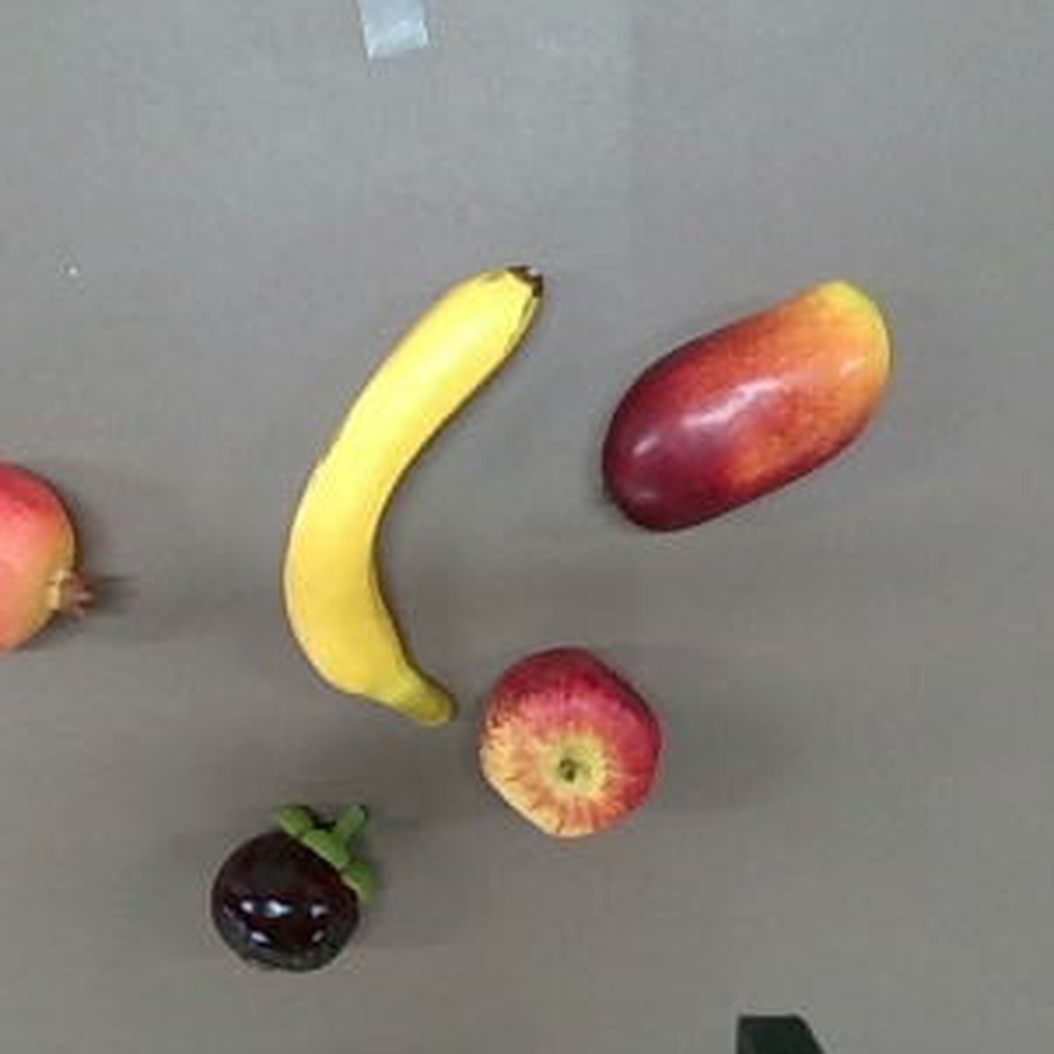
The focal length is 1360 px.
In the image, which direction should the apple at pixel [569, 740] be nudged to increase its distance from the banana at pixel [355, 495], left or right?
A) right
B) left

A)

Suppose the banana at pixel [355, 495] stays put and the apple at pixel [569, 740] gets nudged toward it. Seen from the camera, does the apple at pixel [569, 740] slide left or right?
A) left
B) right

A)

